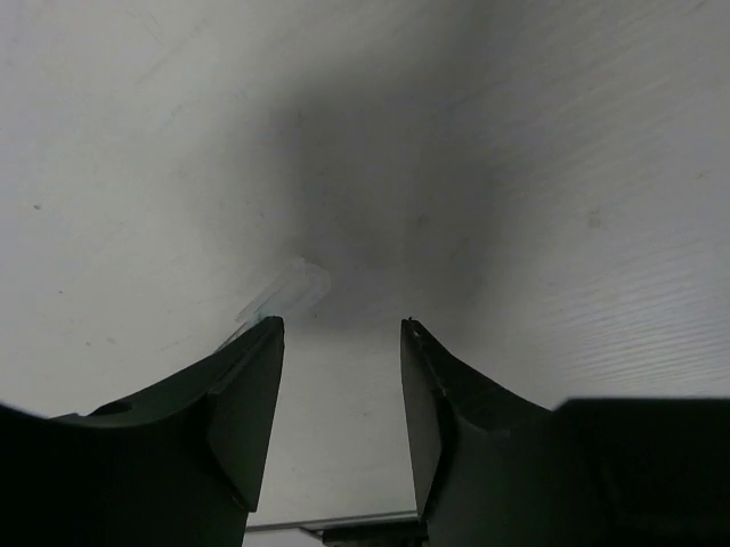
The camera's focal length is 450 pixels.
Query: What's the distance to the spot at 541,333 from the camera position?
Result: Approx. 16.3 cm
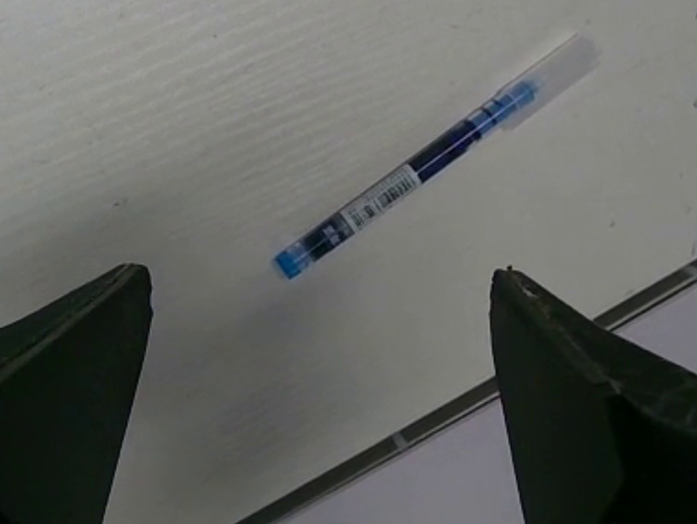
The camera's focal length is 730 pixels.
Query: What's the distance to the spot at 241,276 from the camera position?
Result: Approx. 25.6 cm
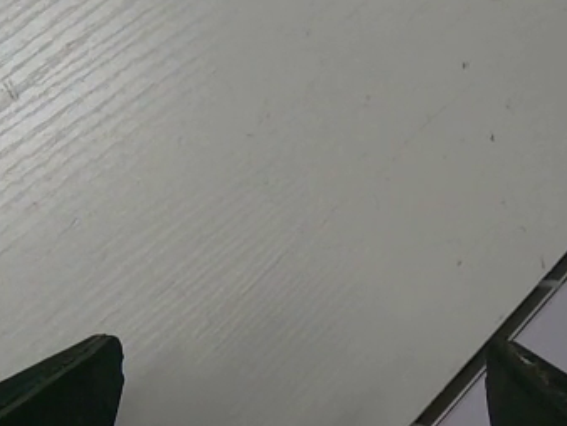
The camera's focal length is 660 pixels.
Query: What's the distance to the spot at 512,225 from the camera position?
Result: Approx. 30.2 cm
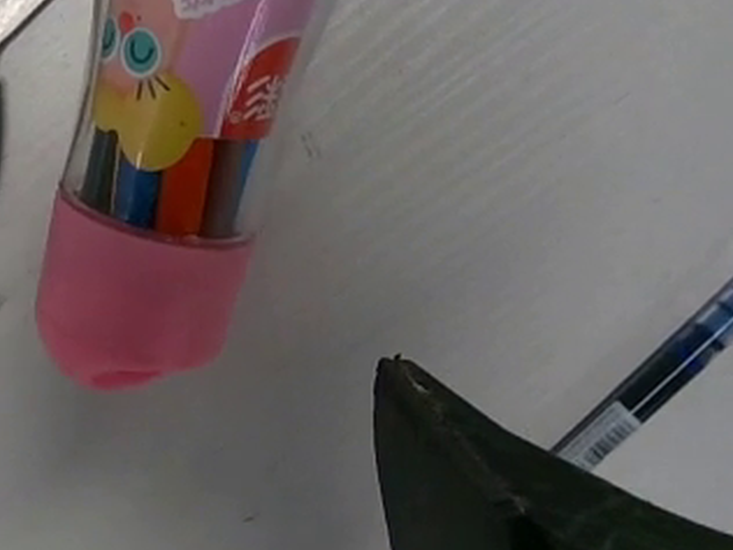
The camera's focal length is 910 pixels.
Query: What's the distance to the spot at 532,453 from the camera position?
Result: Approx. 10.6 cm
